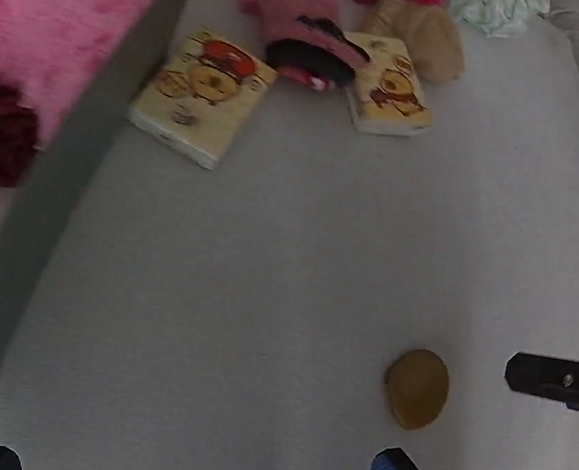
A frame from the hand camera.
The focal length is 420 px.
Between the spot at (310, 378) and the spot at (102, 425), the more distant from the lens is the spot at (310, 378).
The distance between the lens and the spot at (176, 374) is twenty centimetres.
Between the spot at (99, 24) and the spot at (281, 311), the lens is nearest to the spot at (99, 24).
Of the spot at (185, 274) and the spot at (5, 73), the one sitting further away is the spot at (185, 274).
